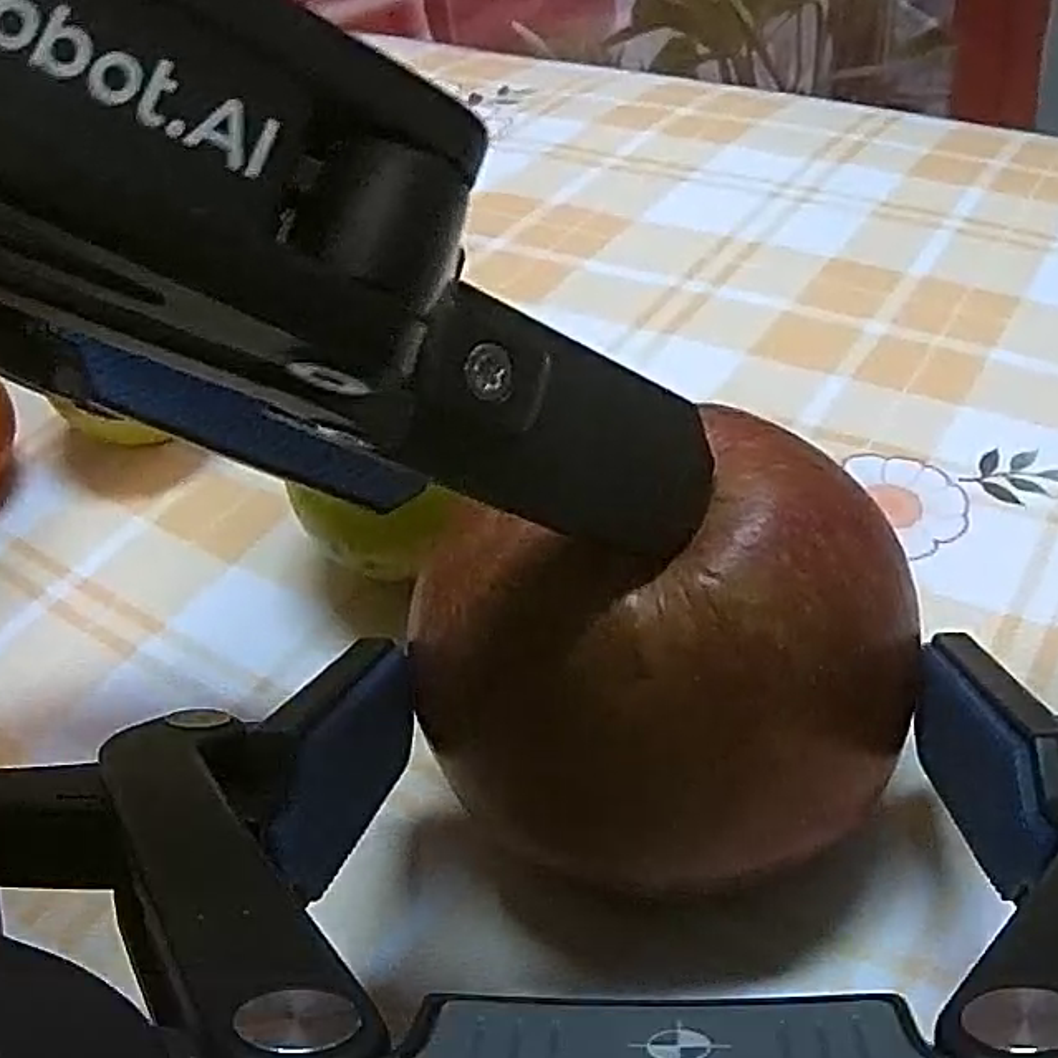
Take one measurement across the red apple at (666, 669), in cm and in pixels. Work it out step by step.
True size ≈ 5.6 cm
Opposite edges: (441, 761), (909, 571)
Apparent size = sqrt((909 - 441)^2 + (761 - 571)^2) = 505 px
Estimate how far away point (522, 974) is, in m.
0.148
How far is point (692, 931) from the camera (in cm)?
15.3
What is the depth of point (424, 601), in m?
0.137
